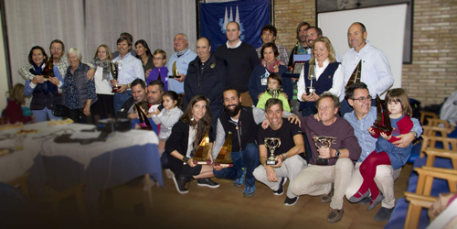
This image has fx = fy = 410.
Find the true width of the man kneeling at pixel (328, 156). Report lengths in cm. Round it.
49 cm.
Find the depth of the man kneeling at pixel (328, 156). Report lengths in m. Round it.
3.57 m.
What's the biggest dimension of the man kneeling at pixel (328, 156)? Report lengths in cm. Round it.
120 cm.
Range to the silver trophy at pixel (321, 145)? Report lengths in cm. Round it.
369 cm.
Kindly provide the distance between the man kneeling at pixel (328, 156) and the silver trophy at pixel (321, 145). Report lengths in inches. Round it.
6 in.
